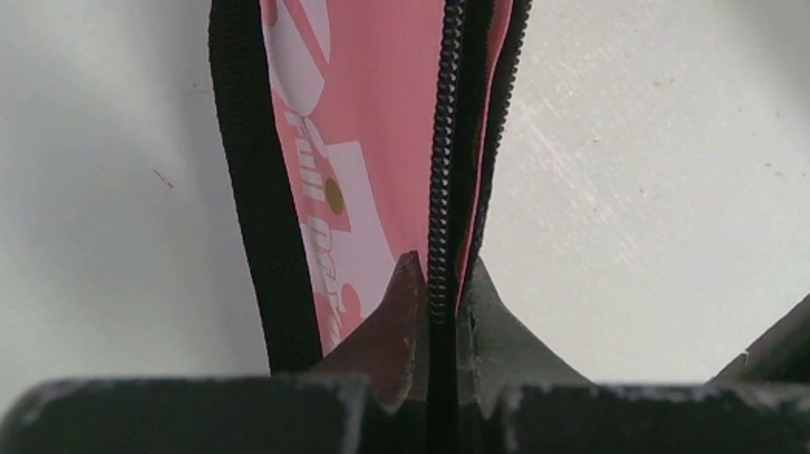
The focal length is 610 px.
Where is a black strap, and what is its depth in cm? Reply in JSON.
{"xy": [237, 48], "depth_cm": 24.1}
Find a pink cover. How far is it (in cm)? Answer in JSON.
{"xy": [367, 209], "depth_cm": 18.1}
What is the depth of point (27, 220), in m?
0.239
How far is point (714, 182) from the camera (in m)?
0.287
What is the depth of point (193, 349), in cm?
25.4
